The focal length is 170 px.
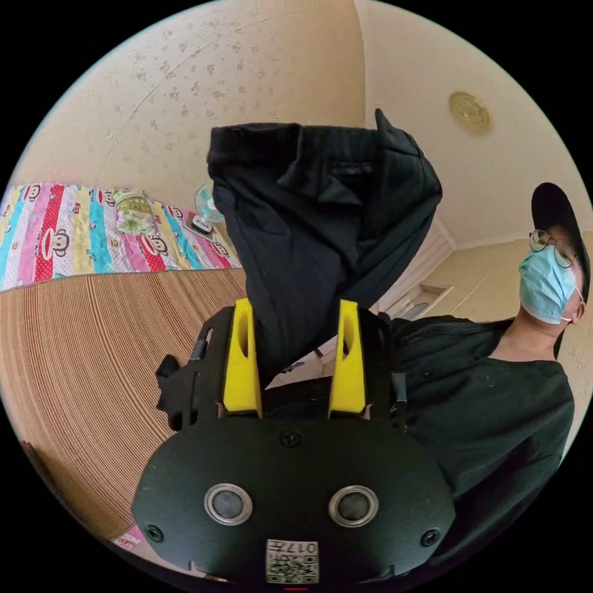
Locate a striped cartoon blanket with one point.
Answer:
(74, 235)

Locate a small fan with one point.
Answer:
[207, 207]

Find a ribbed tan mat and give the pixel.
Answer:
[92,358]

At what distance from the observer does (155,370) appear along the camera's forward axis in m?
0.476

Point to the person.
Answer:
(494,401)

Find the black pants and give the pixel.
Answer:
(321, 204)
